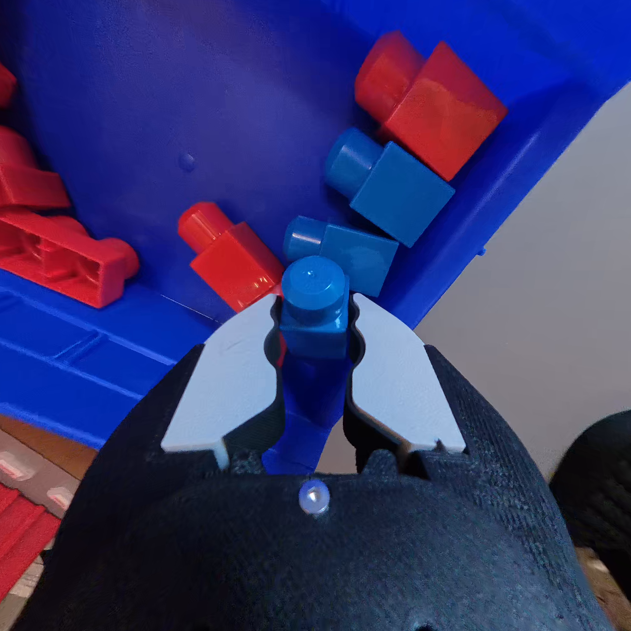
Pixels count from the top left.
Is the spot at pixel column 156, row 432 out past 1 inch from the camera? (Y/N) Y.
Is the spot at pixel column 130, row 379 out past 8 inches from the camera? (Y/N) N.
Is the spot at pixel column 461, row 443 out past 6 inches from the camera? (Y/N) N.
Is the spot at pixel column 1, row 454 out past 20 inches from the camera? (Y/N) N.
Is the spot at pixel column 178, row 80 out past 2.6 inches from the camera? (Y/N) Y.
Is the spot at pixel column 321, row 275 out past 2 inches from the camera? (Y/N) Y.
